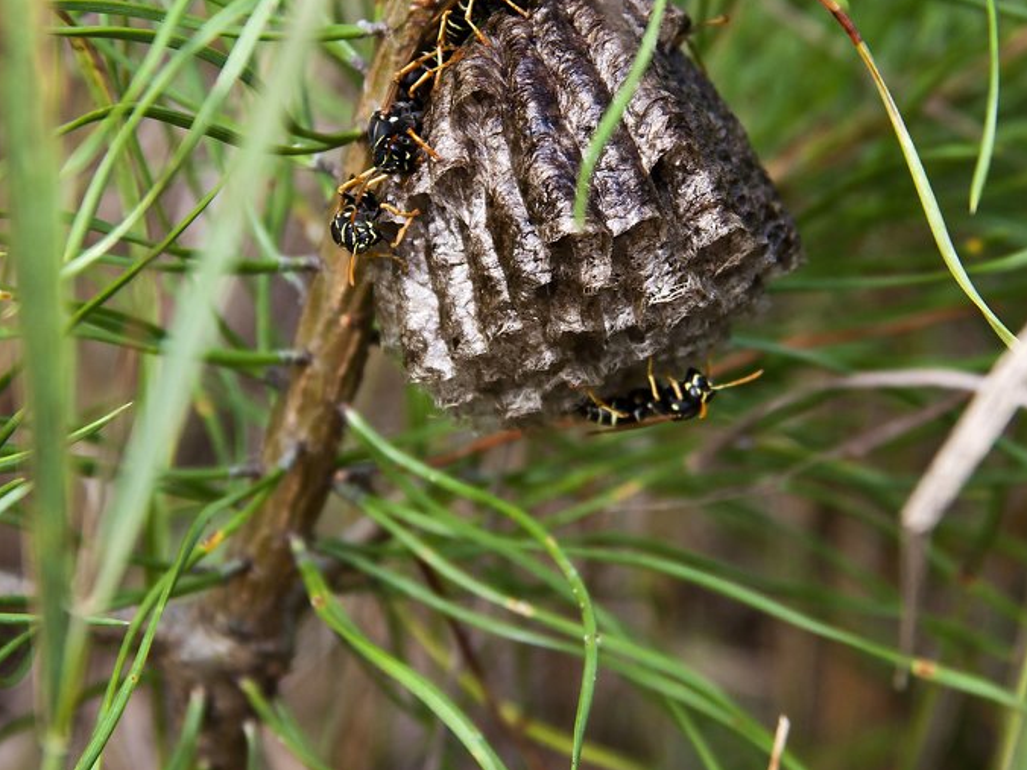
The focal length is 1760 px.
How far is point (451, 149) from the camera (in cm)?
16.6
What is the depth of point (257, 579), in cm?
20.5
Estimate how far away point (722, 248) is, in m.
0.17
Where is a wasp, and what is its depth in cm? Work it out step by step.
Position in the image: (660, 401)
Endpoints: (578, 413), (760, 375)
Span in the image = sqrt((760 - 578)**2 + (413 - 375)**2) = 186 px
True span ~ 1.9 cm
Distance = focal length * true span / span in the image = 1760 * 1.9 / 186 = 18.0 cm
